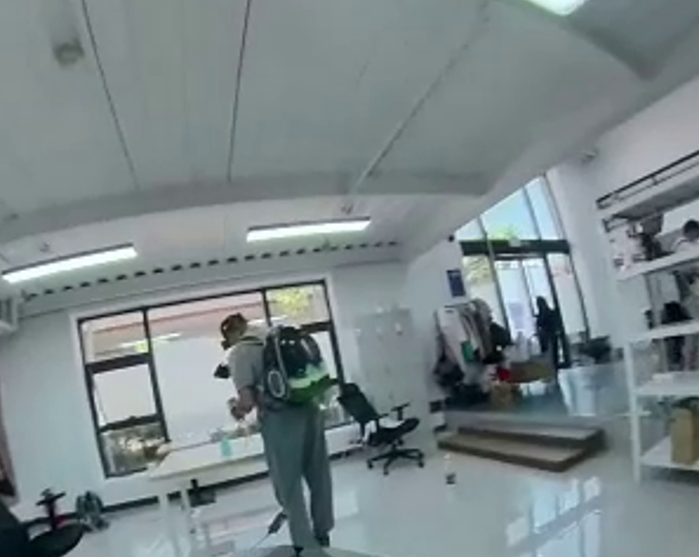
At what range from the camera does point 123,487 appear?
3395mm

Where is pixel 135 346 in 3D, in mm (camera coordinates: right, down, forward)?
(-2845, 799, 4159)

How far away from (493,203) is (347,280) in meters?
2.230

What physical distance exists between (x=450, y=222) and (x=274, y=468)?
3.545 meters

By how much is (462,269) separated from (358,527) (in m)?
4.400

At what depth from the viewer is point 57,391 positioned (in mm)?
3479

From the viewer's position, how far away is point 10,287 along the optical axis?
3113mm

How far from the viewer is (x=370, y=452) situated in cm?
419.1

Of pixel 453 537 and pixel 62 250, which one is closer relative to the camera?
pixel 453 537

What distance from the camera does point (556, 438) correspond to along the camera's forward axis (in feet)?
9.309

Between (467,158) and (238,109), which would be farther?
(467,158)

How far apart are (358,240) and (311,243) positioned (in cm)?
69.8

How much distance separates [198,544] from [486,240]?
228.79 inches

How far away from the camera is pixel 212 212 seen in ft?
10.935

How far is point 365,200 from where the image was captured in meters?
3.819

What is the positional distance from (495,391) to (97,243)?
5.330m

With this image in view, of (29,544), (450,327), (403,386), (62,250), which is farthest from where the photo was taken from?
(450,327)

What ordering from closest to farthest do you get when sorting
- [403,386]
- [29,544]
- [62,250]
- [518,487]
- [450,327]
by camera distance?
1. [29,544]
2. [518,487]
3. [62,250]
4. [403,386]
5. [450,327]

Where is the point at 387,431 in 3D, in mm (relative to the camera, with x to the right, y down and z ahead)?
(427, 1569, 3480)

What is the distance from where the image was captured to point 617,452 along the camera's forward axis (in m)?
2.502

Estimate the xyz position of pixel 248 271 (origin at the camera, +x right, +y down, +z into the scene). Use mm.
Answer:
(-1342, -125, 4704)

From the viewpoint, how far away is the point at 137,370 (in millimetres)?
4079

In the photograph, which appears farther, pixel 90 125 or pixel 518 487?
pixel 518 487
